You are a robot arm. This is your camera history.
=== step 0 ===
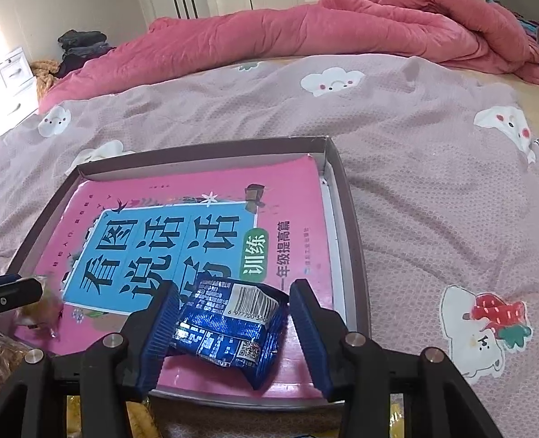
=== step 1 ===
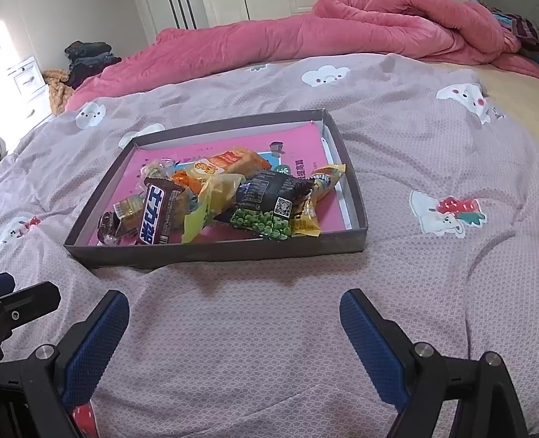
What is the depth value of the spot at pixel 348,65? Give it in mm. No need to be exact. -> 496
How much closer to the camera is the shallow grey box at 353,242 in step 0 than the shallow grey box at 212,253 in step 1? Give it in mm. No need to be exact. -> 51
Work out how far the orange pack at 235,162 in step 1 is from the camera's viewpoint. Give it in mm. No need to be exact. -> 297
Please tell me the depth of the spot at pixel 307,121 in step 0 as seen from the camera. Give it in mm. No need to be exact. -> 303
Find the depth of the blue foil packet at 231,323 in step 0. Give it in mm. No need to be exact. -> 148
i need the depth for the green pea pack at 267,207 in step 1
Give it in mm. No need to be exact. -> 219
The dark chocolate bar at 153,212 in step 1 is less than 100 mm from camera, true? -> no
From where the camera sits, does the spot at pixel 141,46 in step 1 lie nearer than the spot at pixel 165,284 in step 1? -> no
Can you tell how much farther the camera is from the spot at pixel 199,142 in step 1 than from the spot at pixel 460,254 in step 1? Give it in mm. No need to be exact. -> 196
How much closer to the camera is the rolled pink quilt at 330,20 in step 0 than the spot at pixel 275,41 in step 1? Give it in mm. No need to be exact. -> 149
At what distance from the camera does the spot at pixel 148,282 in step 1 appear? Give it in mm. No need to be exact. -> 225
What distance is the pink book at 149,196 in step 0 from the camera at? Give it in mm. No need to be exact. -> 268
